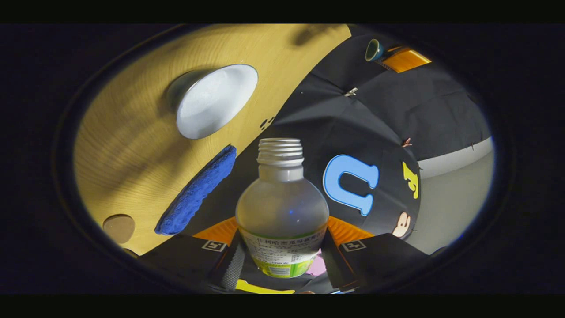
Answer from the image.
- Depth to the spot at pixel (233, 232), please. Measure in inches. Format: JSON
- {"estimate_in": 3.5}
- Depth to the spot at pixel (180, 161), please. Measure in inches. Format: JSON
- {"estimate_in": 7.7}
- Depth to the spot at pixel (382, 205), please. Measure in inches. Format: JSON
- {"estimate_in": 19.1}
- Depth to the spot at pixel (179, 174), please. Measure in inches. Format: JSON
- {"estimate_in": 8.5}
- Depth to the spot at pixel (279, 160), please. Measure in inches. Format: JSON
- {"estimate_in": 3.2}
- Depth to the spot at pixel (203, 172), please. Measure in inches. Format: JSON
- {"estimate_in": 11.9}
